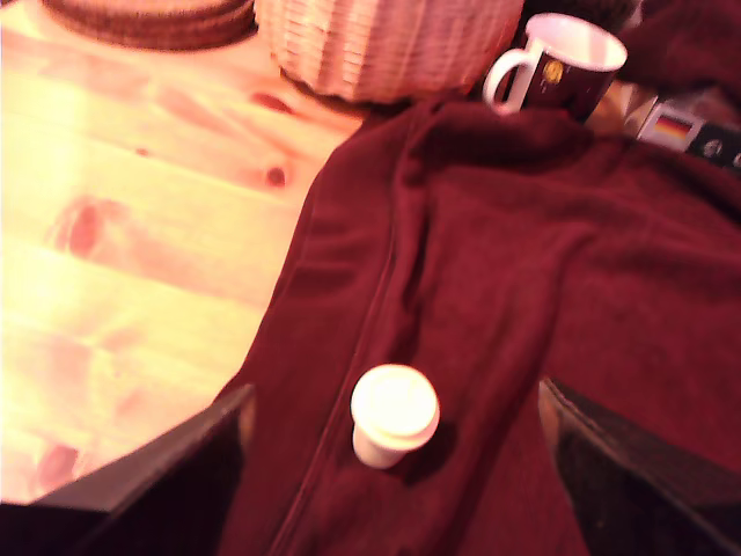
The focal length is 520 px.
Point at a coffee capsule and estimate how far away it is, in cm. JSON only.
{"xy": [391, 414], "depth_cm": 21.3}
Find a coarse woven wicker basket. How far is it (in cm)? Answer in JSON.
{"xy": [387, 44], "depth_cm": 38.6}
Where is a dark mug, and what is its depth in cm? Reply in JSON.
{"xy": [560, 66], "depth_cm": 40.1}
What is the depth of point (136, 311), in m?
0.273
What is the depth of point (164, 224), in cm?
31.4
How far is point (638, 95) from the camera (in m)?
0.495
